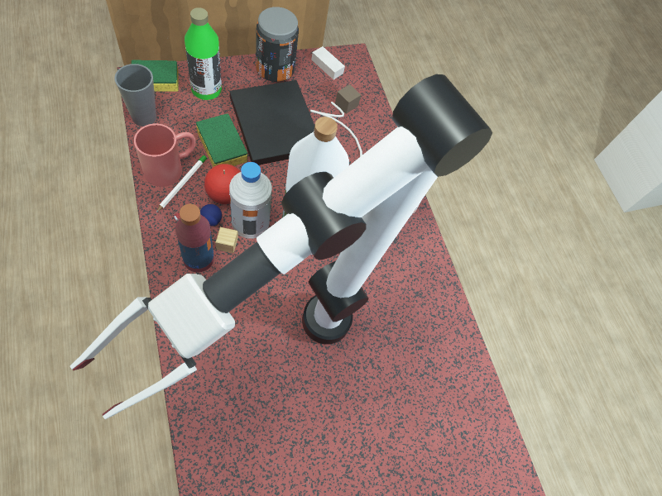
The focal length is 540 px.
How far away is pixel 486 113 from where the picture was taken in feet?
6.77

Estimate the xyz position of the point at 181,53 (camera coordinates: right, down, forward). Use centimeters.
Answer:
(-41.1, -53.6, 147.5)

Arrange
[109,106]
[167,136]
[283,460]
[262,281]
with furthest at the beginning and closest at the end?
[109,106], [167,136], [283,460], [262,281]

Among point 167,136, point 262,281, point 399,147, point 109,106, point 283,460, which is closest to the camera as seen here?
point 399,147

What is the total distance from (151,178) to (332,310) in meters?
0.44

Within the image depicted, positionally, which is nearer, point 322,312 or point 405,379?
point 322,312

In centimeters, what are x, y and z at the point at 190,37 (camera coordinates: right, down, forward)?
(-25.3, -38.1, 96.9)

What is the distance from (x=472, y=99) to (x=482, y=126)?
1737 millimetres

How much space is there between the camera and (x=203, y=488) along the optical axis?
2.565 ft

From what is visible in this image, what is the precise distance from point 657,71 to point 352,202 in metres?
2.37

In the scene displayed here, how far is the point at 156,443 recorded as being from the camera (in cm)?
139.2

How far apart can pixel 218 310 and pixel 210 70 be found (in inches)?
24.88

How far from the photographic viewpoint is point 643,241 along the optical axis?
1.90 metres

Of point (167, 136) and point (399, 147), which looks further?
point (167, 136)

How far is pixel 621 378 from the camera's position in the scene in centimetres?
165.3

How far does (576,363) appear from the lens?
5.429 ft

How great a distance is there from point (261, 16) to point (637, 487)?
1.58 metres

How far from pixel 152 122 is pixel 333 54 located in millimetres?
429

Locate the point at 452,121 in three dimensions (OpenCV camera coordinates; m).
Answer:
(0.105, -0.109, 0.463)

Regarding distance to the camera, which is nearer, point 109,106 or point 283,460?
point 283,460

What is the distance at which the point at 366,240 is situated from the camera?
0.63 meters

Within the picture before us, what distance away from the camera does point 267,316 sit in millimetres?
910

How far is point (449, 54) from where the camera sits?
85.70 inches
